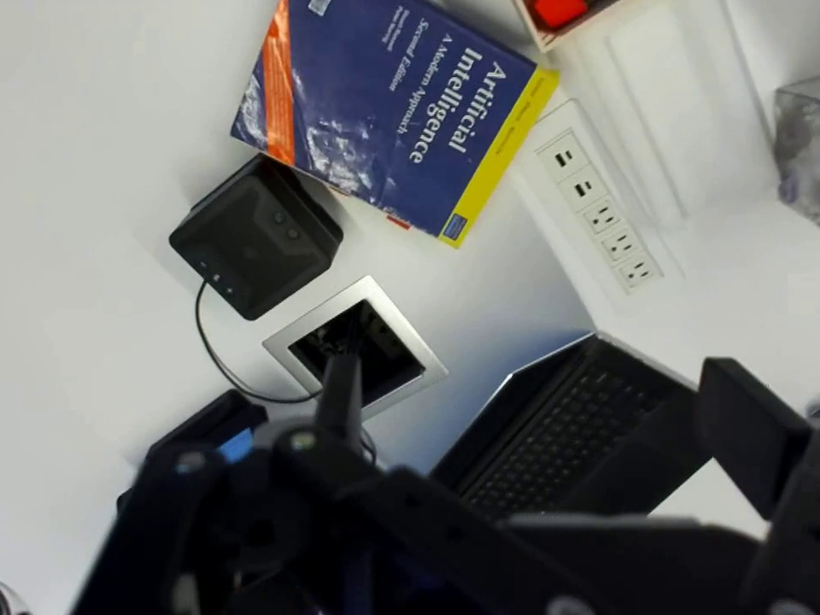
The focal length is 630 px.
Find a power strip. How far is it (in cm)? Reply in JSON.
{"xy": [612, 250], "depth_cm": 68.3}
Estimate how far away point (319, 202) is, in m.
0.665
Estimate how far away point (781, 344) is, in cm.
73.4
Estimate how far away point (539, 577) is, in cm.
7.4
